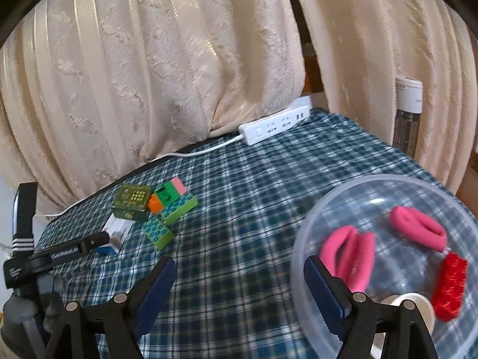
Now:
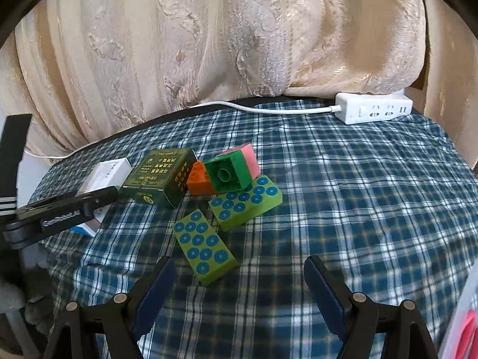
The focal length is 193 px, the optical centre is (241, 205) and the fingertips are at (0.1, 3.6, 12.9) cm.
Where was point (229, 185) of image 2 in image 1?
[169, 200]
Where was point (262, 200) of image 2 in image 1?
[184, 203]
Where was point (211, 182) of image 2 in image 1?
[160, 202]
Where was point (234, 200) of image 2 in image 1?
[171, 207]
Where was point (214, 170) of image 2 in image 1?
[160, 194]
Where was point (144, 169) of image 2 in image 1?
[124, 196]
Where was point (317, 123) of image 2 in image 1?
[229, 152]
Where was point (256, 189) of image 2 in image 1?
[182, 199]
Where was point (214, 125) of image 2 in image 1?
[165, 171]
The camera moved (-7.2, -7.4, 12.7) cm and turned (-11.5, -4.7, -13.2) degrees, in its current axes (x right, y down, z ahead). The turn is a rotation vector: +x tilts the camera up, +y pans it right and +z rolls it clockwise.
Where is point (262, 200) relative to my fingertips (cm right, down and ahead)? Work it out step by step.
In image 1: (184, 203)
Lens distortion: small
Corrected for the turn = (184, 203) rotated by (11.5, 4.7, 13.2) degrees = (206, 153)
Shift in x = 206 − 262 = -56 px
Pixels from centre = 206 − 241 = -35 px
Depth = (focal length × move right − pixels from centre × move ahead) / shift = (193 × (-7.2) − (-35) × 12.7) / (-56) = (-1389.6 − (-444.5)) / (-56) = -945.1 / (-56) = 16.9 cm
Right of the camera = (x − centre x) × depth / focal length = (262 − 241) × 16.9 / 193 = 1.8 cm
Down from the camera = (y − centre y) × depth / focal length = (200 − 205) × 16.9 / 193 = -0.4 cm
From the fingertips = (right, down, depth) − fingertips = (1.8, -0.4, 16.9) − (0.1, 3.6, 12.9) = (1.7, -4.0, 4.0) cm
Between the fingers? no
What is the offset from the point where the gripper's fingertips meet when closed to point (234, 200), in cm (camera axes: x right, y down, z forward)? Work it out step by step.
In image 1: (171, 207)
Lens distortion: small
Corrected for the turn = (171, 207) rotated by (11.5, 4.7, 13.2) degrees = (193, 154)
Shift in y = 154 − 200 = -46 px
Pixels from centre = 154 − 205 = -51 px
Depth = (focal length × move down − pixels from centre × move ahead) / shift = (193 × (-7.4) − (-51) × 12.7) / (-46) = (-1428.2 − (-647.7)) / (-46) = -780.5 / (-46) = 17.0 cm
Right of the camera = (x − centre x) × depth / focal length = (234 − 241) × 17.0 / 193 = -0.6 cm
Down from the camera = (y − centre y) × depth / focal length = (200 − 205) × 17.0 / 193 = -0.4 cm
From the fingertips = (right, down, depth) − fingertips = (-0.6, -0.4, 17.0) − (0.1, 3.6, 12.9) = (-0.7, -4.0, 4.1) cm
Between the fingers? no
